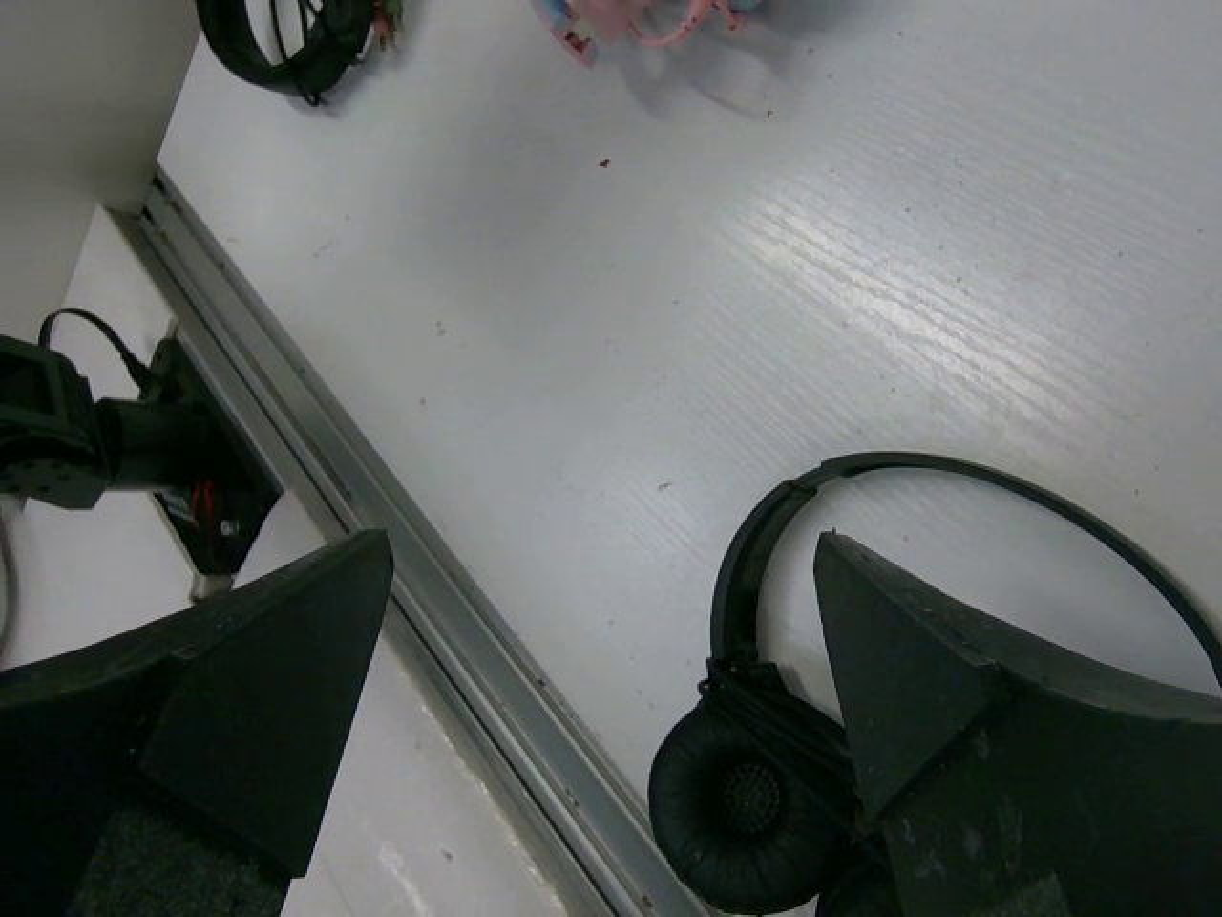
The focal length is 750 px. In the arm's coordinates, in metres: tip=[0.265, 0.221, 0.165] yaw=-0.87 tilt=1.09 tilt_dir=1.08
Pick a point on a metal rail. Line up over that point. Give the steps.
Metal rail: at (480, 660)
Where the gripper would land: (850, 540)
Error right in the picture: about -0.189 m
Error up in the picture: about -0.063 m
Picture right, in the arm's axes = (cos(yaw), sin(yaw)) = (cos(-0.87), sin(-0.87)) = (0.645, -0.764)
Picture up, in the arm's axes = (-sin(yaw), cos(yaw)) = (0.764, 0.645)
Move = error right * picture right + error up * picture up = -0.189 * (0.645, -0.764) + (-0.063) * (0.764, 0.645) = (-0.170, 0.104) m
Goal = tip + move = (0.265, 0.221) + (-0.170, 0.104) = (0.095, 0.325) m
Distance to move = sqrt((-0.170)^2 + 0.104^2) = 0.199 m
Already lined up (within 0.02 m)? 0.199 >= 0.02, so no
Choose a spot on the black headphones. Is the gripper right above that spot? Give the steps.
Black headphones: at (755, 803)
Where the gripper would land: (850, 540)
Error right in the picture: about -0.020 m
Error up in the picture: about -0.086 m
Picture right, in the arm's axes = (cos(yaw), sin(yaw)) = (cos(-0.87), sin(-0.87)) = (0.645, -0.764)
Picture up, in the arm's axes = (-sin(yaw), cos(yaw)) = (0.764, 0.645)
Move = error right * picture right + error up * picture up = -0.020 * (0.645, -0.764) + (-0.086) * (0.764, 0.645) = (-0.079, -0.040) m
Goal = tip + move = (0.265, 0.221) + (-0.079, -0.040) = (0.186, 0.181) m
Distance to move = sqrt((-0.079)^2 + (-0.040)^2) = 0.089 m
Lined up (within 0.02 m)? 0.089 >= 0.02, so no
